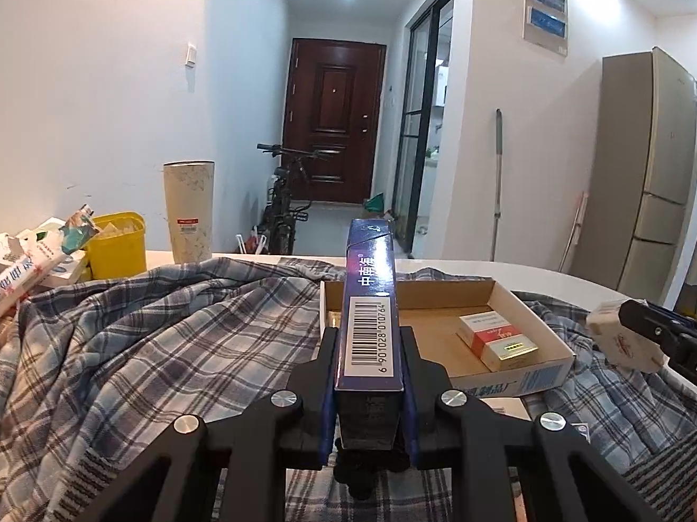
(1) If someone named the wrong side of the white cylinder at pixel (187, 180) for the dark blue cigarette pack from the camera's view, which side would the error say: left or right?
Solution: left
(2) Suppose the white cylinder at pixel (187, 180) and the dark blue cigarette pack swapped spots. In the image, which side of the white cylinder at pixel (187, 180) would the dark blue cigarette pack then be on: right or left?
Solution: left
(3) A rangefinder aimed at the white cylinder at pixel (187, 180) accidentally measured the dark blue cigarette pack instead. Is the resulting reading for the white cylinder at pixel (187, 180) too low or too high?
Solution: too low
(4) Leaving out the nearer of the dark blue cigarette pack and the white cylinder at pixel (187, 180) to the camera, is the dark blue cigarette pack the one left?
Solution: no
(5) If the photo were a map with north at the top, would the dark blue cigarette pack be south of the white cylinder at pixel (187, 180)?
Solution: yes
